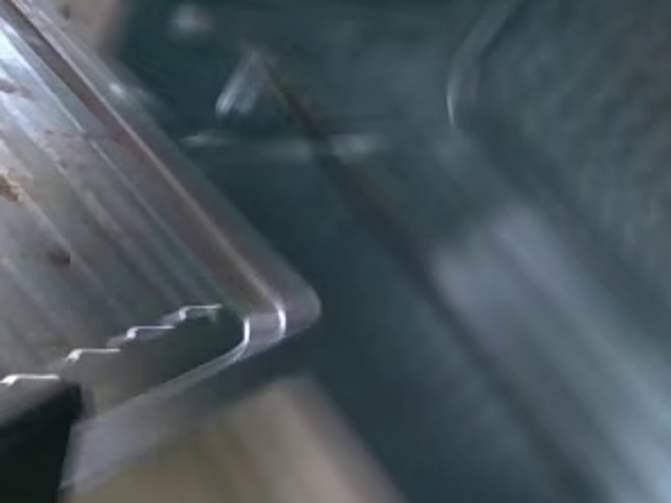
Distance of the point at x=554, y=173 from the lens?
14.6 in
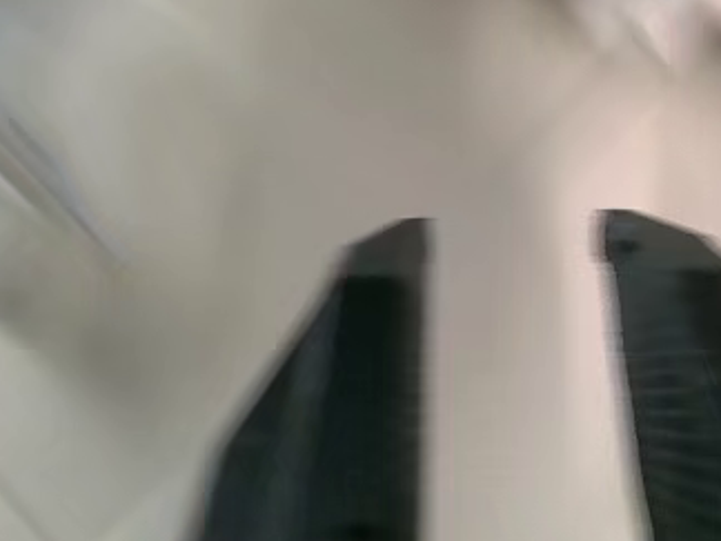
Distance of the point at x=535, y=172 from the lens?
6.8 in
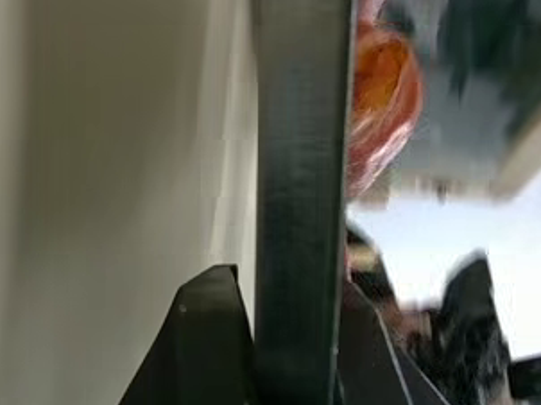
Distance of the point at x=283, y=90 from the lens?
2.3 in
